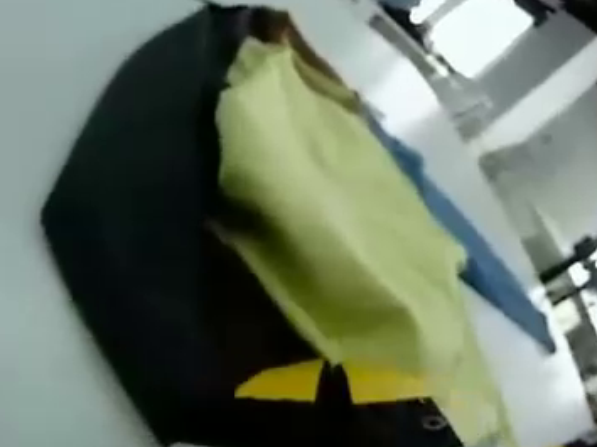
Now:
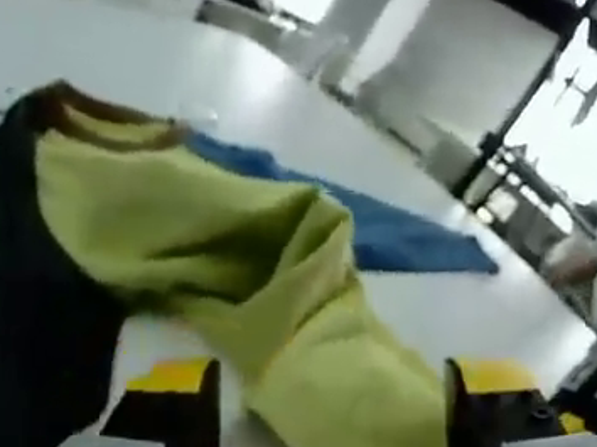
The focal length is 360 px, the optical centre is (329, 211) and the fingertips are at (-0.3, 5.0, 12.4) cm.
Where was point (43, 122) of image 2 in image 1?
[264, 33]
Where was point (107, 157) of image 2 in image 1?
[302, 87]
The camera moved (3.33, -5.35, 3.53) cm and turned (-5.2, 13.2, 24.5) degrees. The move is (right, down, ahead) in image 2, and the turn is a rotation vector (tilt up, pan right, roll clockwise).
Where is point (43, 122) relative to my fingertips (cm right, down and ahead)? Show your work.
In image 1: (264, 33)
Lens distortion: too large to triangulate
Depth ≈ 18.4 cm
Right of the camera ≈ -19.9 cm
Down from the camera ≈ -6.2 cm
From the fingertips = (right, down, depth) - fingertips = (-19.9, -6.2, 18.4) - (-0.3, 5.0, 12.4) = (-19.6, -11.2, 6.0) cm
Is that point where the fingertips would close? no
